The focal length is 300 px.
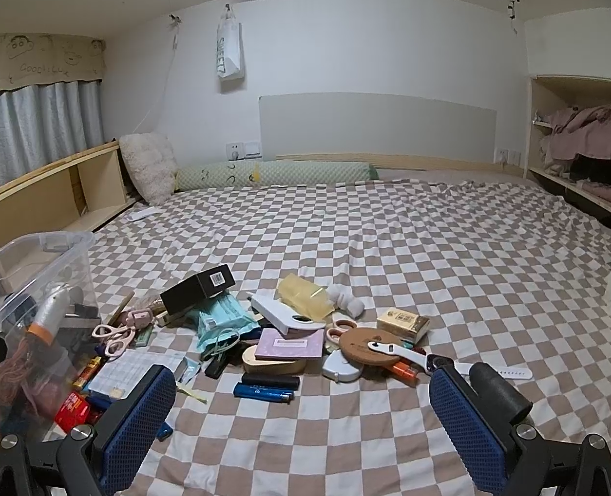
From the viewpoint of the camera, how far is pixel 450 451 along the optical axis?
25.0cm

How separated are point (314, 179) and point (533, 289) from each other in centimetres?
95.5

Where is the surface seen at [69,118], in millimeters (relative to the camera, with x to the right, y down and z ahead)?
(-1101, -659, 1001)

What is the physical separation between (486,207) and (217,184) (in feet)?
3.65

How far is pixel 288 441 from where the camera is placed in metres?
0.29

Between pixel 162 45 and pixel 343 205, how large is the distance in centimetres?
121.4

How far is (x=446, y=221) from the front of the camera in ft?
2.82

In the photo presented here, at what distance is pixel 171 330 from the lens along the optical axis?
1.613 feet

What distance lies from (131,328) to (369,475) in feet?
1.45

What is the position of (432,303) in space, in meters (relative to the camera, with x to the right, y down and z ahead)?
(0.237, 0.098, 0.520)

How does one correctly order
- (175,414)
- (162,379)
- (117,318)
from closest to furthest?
1. (162,379)
2. (175,414)
3. (117,318)

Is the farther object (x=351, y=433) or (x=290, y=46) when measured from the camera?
(x=290, y=46)

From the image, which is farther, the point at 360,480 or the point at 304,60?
the point at 304,60

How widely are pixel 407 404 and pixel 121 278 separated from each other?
702 mm

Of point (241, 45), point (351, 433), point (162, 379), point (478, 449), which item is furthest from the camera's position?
point (241, 45)

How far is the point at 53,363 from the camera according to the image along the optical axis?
11.85 inches

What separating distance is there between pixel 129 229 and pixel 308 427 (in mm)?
910

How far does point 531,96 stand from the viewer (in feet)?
3.59

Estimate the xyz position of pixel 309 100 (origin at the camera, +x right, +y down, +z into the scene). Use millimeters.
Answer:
(19, -680, 1260)

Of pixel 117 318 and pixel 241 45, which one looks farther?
pixel 241 45

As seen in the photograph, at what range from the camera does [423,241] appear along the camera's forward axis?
0.75m

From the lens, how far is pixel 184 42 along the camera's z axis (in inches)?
44.19

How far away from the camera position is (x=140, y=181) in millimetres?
1112
